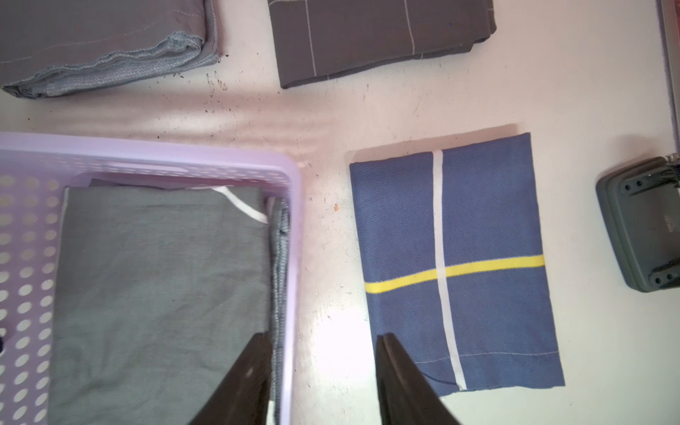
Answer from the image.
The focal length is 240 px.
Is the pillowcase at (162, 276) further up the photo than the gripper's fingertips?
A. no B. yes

B

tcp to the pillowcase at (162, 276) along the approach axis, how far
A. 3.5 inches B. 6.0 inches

A

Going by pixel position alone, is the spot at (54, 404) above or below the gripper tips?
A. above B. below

B

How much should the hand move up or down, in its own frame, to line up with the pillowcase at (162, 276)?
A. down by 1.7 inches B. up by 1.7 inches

A

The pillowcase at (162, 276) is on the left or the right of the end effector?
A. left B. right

A

